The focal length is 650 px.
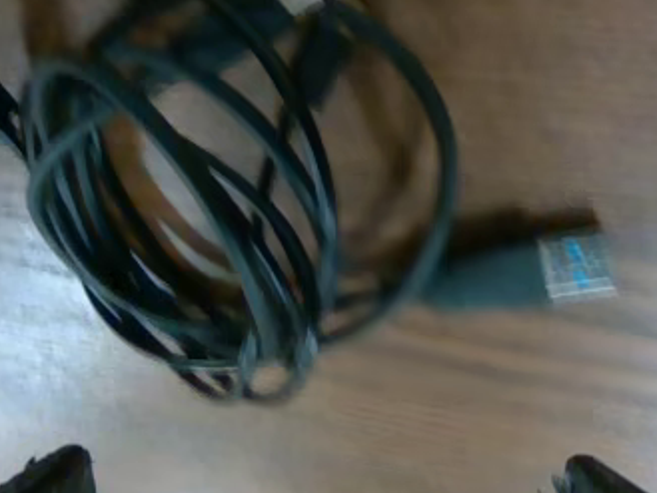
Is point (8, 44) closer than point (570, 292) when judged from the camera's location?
No

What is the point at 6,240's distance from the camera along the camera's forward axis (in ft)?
0.622

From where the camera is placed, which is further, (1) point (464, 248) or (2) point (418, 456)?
(2) point (418, 456)

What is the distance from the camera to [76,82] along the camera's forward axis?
0.447 feet

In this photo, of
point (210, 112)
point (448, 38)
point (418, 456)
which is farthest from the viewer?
point (418, 456)

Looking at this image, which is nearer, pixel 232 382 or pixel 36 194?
pixel 36 194

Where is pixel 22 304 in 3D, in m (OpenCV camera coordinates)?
(-0.094, 0.018, 0.200)

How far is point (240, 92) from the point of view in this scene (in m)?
0.140

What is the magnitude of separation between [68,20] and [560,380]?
14.2 centimetres

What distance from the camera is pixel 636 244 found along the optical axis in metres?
0.132

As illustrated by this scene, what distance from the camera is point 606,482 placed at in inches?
3.17

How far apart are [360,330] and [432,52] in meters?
0.068

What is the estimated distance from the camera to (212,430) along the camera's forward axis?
7.84 inches

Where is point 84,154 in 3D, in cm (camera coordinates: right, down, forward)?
(-5.7, -2.2, 15.3)

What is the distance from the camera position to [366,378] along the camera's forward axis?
170mm

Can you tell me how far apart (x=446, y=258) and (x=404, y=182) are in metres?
0.019

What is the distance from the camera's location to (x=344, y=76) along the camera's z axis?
135mm

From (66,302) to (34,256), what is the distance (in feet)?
0.054

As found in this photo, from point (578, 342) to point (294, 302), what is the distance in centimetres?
6.5

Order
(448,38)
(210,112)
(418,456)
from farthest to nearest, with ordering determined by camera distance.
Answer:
1. (418,456)
2. (210,112)
3. (448,38)

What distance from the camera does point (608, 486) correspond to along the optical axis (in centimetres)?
8.0

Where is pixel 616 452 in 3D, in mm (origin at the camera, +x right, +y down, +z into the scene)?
(70, 50, 156)

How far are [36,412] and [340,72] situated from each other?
0.544 feet
